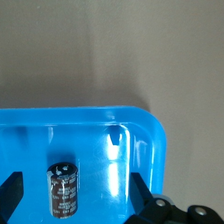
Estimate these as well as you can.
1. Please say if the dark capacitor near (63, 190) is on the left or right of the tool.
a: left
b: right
a
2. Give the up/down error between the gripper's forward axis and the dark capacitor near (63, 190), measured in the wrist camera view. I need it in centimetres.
0.9 cm down
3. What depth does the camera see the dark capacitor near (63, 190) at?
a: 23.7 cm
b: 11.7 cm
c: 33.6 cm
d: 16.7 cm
d
